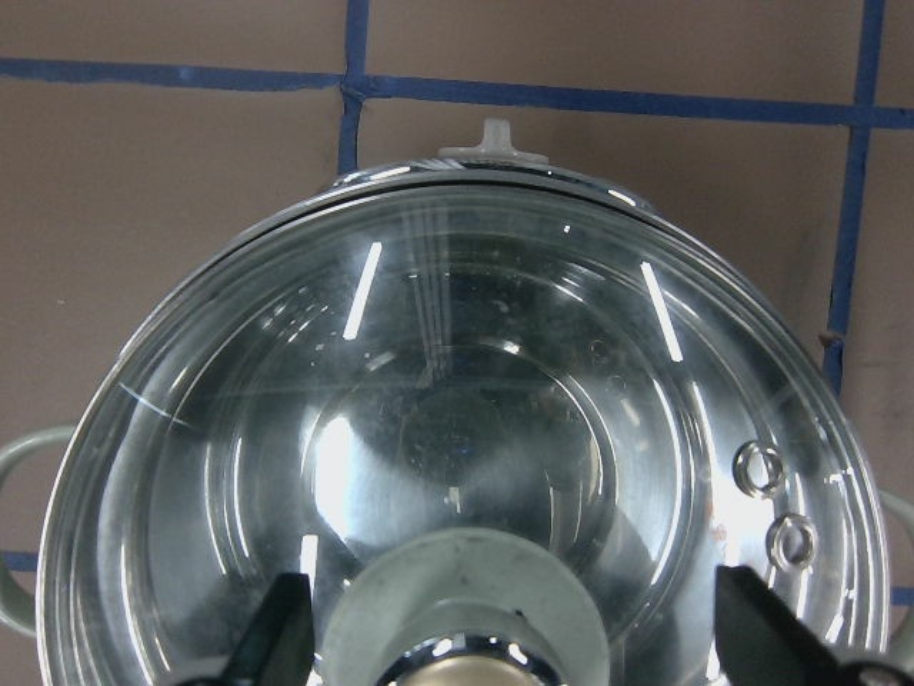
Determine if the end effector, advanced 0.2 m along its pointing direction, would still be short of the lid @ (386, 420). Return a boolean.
false
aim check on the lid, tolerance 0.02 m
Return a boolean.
false
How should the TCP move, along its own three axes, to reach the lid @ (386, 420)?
left 0.040 m; up 0.022 m; forward 0.088 m
